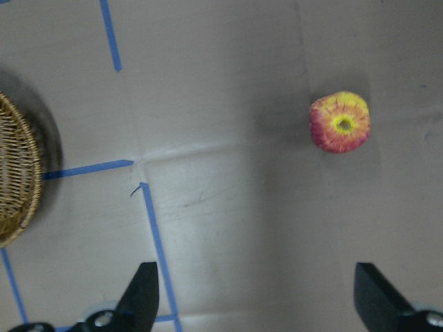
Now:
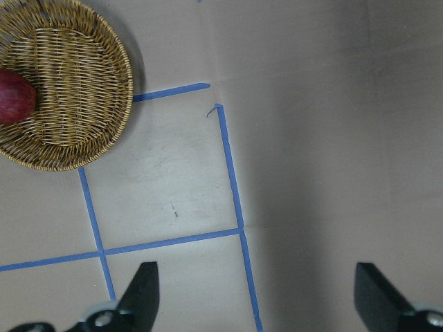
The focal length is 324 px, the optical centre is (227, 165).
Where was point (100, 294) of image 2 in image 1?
out of view
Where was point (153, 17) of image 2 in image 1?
[67, 89]
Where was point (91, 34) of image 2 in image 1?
[1, 109]
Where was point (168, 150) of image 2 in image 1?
[91, 230]
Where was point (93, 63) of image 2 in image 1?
[5, 138]
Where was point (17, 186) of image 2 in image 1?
out of view
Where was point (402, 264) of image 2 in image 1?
out of view
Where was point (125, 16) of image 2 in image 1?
[38, 88]
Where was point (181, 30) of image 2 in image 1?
[98, 104]
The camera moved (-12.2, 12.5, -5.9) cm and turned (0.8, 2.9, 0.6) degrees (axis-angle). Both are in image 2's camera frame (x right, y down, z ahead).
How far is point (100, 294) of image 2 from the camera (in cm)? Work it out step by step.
Match in image 1: out of view, so can't triangulate
Estimated depth ≈ 55.5 cm
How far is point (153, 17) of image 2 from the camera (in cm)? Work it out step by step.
Match in image 1: (67, 89)
Lens distortion: small
Corrected for the turn = (67, 89) rotated by (-0.8, -2.9, -0.6) degrees = (46, 94)
Shift in x = 46 - 153 = -107 px
Pixels from centre = 46 - 227 = -181 px
Depth = (focal length * move right - pixels from centre * move ahead) / shift = (324 * (-12.2) - (-181) * (-5.9)) / (-107) = (-3952.8 - 1067.9) / (-107) = -5020.7 / (-107) = 46.9 cm
